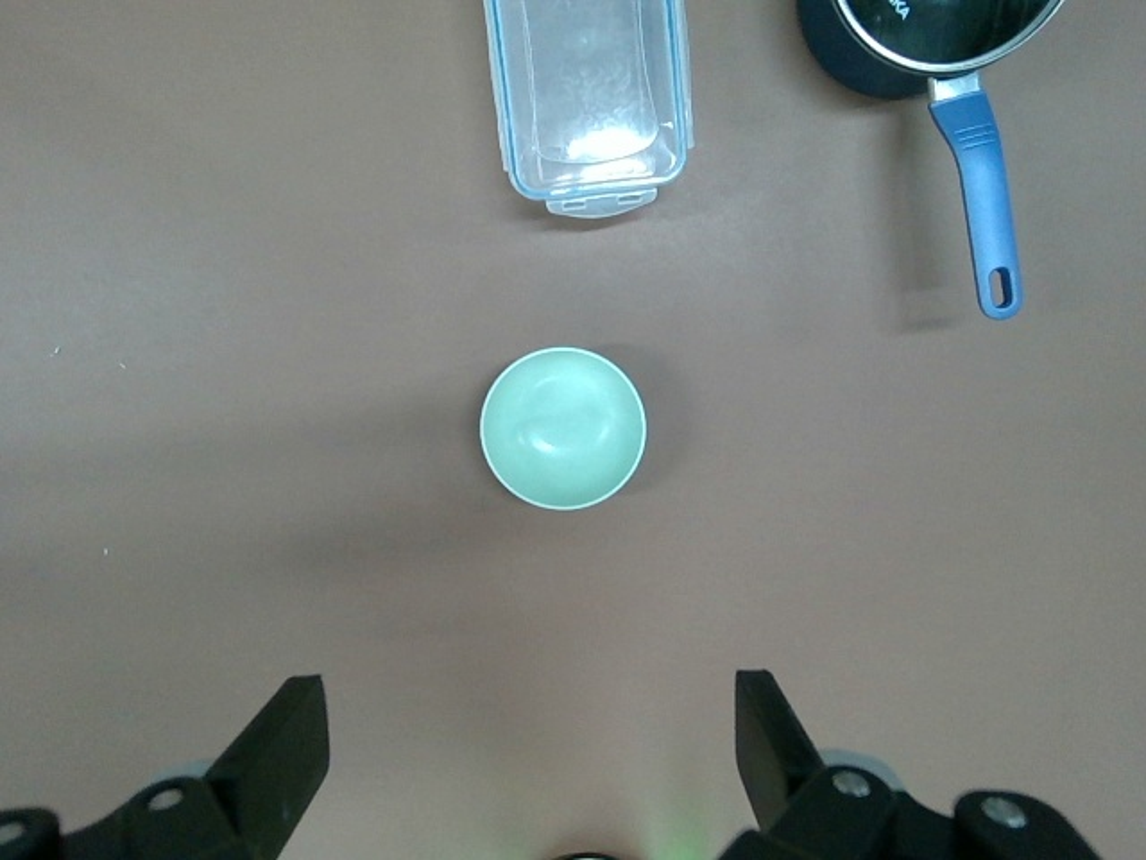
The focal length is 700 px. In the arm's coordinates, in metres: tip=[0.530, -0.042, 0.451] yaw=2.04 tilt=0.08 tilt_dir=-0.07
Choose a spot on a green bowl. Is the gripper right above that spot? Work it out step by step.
Green bowl: at (563, 412)
Spot straight below the gripper: (580, 408)
Offset right in the picture ≈ -0.015 m
Offset up in the picture ≈ -0.003 m
Picture right, in the arm's axes = (cos(yaw), sin(yaw)) = (cos(2.04), sin(2.04)) = (-0.452, 0.892)
Picture up, in the arm's axes = (-sin(yaw), cos(yaw)) = (-0.892, -0.452)
Move = offset right * picture right + offset up * picture up = -0.015 * (-0.452, 0.892) + (-0.003) * (-0.892, -0.452) = (0.009, -0.012) m
Goal = tip + move = (0.530, -0.042) + (0.009, -0.012) = (0.539, -0.054) m
Distance to move = sqrt(0.009^2 + (-0.012)^2) = 0.015 m
Lined up (within 0.02 m)? 0.015 < 0.02, so yes
